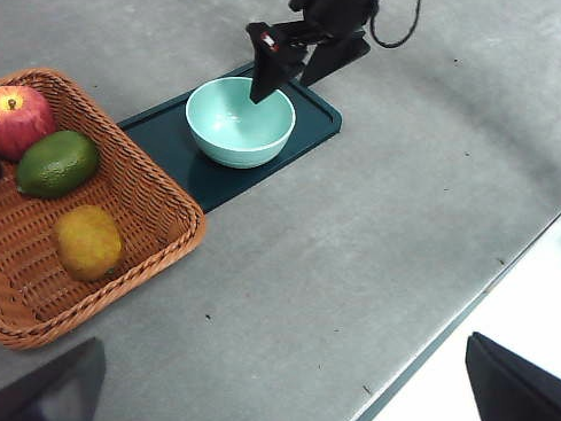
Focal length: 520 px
Input: Find the real distance, not the image one, between the counter located at 394,225 and the glossy green fruit located at 56,162. Use a full sentence.
Output: The segment joining the counter located at 394,225 and the glossy green fruit located at 56,162 has a length of 354 mm.
Input: What distance separates the yellowish fruit located at 90,242 from the camera? Use a full sentence.
Output: The camera sees the yellowish fruit located at 90,242 at a depth of 458 mm.
Input: Need the closer of pixel 324,192 and the glossy green fruit located at 56,162 to the camera. Use a full sentence.
Output: Measured from the camera, the closer of pixel 324,192 and the glossy green fruit located at 56,162 is the glossy green fruit located at 56,162.
Input: What is the depth value of the red apple located at 13,119? Use a full sentence.
Output: The distance between the lens and the red apple located at 13,119 is 511 mm.
Input: Are the camera and the counter located at 394,225 separated by more than 1000 mm? Reply YES or NO.
Output: NO
